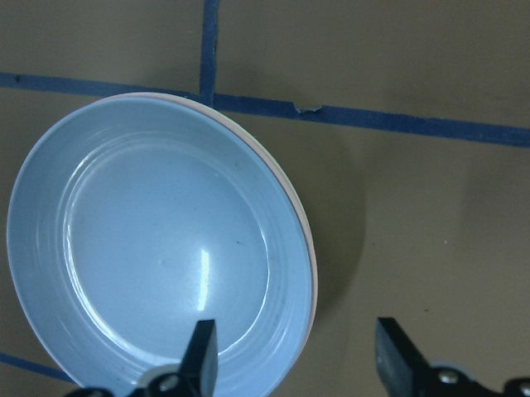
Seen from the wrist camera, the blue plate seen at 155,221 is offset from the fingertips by 8.7cm left.
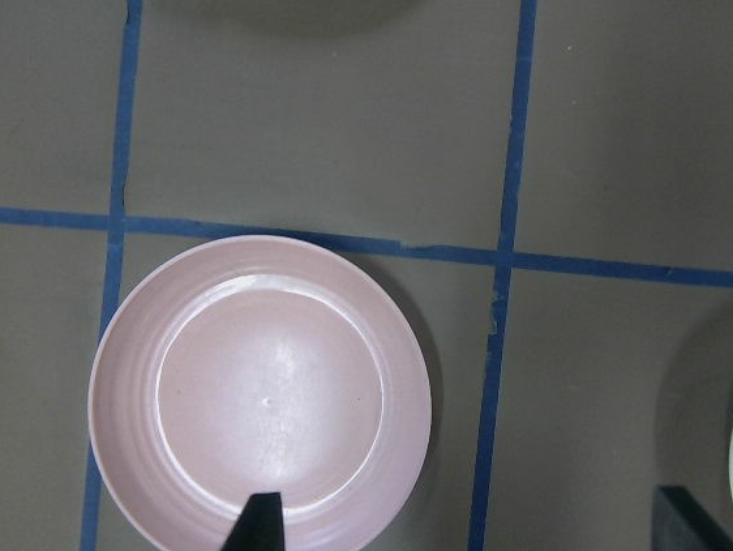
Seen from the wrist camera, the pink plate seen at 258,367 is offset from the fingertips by 11.3cm left.
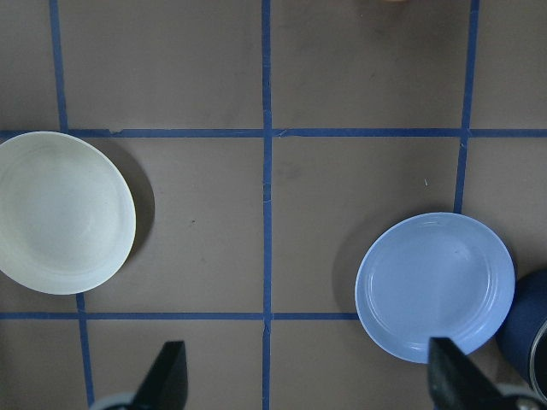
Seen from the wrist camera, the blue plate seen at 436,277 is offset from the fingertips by 19.4cm right.
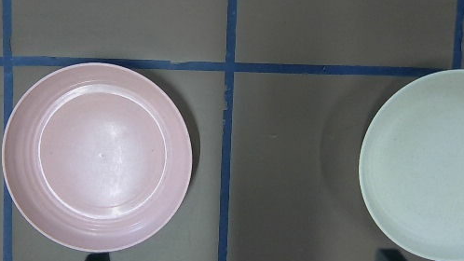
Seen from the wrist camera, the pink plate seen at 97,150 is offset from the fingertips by 13.7cm left.
